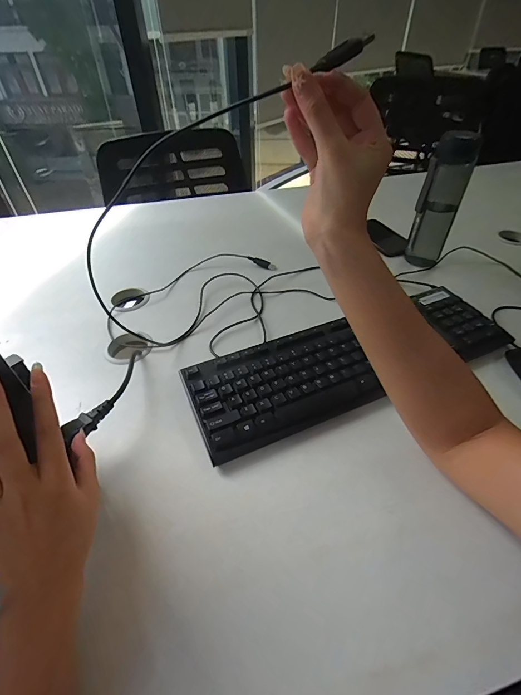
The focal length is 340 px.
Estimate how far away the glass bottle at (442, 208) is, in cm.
58.0
